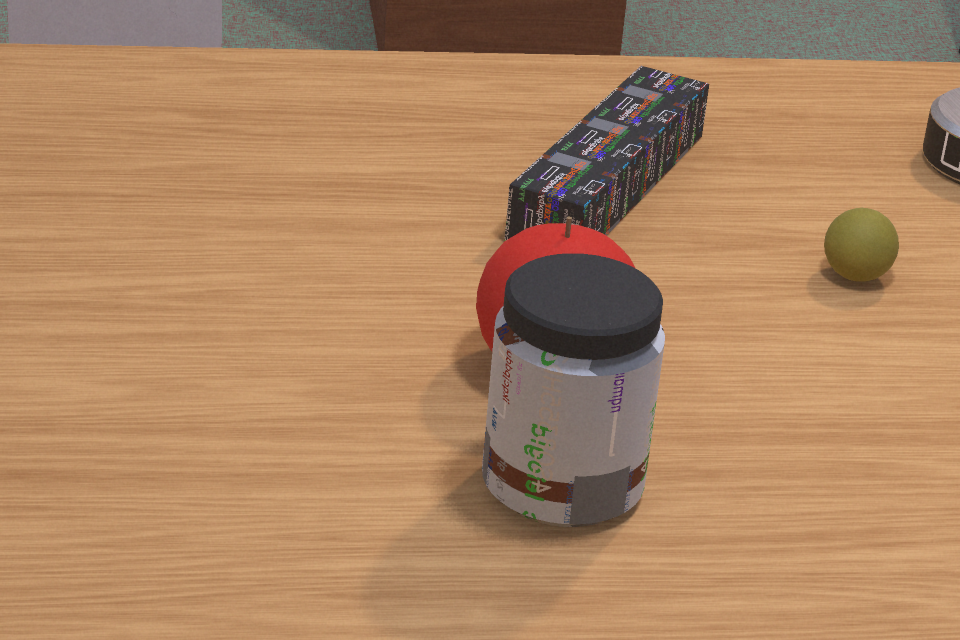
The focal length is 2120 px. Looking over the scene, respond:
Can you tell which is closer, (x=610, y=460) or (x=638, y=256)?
(x=610, y=460)

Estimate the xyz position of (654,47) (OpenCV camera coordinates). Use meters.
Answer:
(0.274, -0.428, 3.327)

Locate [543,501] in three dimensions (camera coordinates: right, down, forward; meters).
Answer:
(0.028, 0.079, 0.928)

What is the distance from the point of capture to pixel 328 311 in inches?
42.63

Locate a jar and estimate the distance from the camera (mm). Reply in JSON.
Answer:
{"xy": [573, 389], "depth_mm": 896}

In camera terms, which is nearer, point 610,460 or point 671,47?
point 610,460

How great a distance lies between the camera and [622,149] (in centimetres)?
118.4

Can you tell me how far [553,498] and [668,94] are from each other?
395mm

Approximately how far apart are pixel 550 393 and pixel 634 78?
0.412m

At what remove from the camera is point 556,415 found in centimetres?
90.4

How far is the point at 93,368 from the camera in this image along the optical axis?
1.022 meters

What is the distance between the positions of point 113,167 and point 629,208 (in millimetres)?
293

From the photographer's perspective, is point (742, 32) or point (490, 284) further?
point (742, 32)

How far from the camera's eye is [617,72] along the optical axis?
1361 millimetres

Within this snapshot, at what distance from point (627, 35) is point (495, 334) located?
2.493 m

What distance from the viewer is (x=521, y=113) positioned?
1.299 meters

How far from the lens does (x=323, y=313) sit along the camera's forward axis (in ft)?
3.545

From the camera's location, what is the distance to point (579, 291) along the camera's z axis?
35.91 inches

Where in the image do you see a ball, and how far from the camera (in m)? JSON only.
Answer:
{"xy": [861, 244], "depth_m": 1.124}
